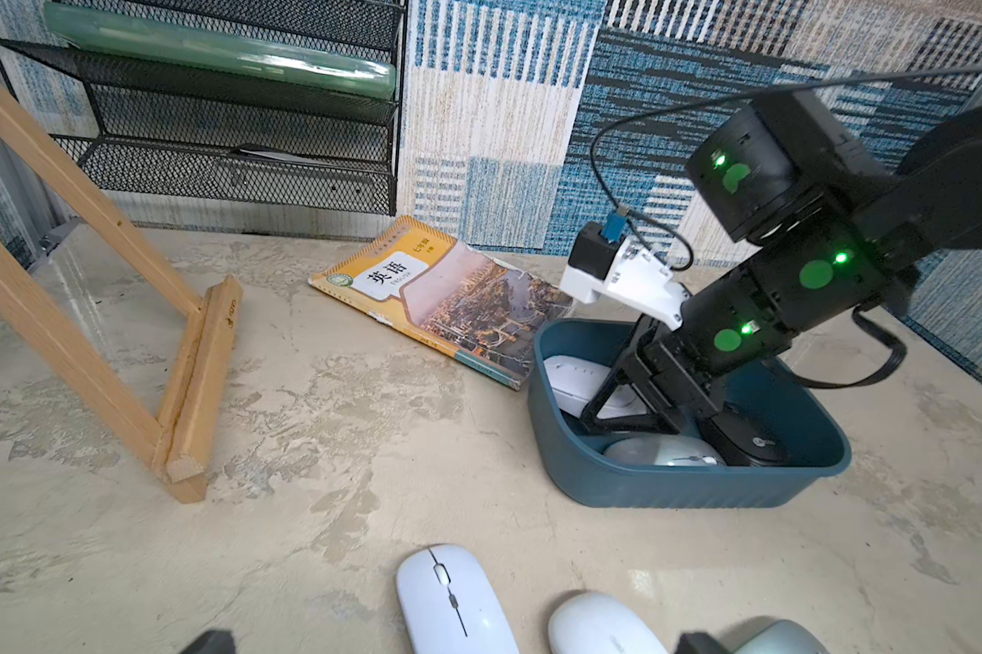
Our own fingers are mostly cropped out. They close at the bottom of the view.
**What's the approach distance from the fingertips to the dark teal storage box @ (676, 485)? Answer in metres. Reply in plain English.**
For the fingertips to be even with the dark teal storage box @ (676, 485), the arm must advance 0.209 m.

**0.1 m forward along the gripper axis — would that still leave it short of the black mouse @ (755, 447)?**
Yes

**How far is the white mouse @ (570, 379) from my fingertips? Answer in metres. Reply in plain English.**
The white mouse @ (570, 379) is located 0.338 m from the end effector's fingertips.

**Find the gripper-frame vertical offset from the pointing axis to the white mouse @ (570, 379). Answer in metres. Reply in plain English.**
For the arm to point straight at the white mouse @ (570, 379), its up/down shift in the gripper's frame is 0.088 m down.

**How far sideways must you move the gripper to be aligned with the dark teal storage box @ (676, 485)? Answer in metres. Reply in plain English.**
Lining my fingers up with the dark teal storage box @ (676, 485) takes a sideways move of 0.159 m to the right.

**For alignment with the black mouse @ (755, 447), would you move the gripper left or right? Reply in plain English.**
To center on the black mouse @ (755, 447), the arm must translate right.

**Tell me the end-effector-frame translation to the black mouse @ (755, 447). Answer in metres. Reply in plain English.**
The hand-frame displacement from the fingertips to the black mouse @ (755, 447) is 0.248 m to the right, 0.123 m down and 0.260 m forward.

